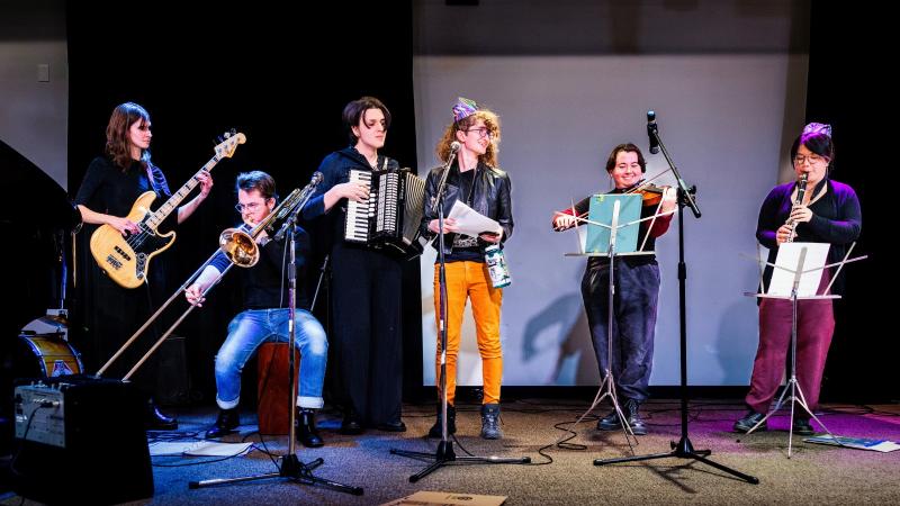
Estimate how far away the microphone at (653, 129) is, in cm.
358.4
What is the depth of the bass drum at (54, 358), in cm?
399.8
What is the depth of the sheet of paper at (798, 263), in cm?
416.0
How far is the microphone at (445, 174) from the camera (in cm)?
359.2
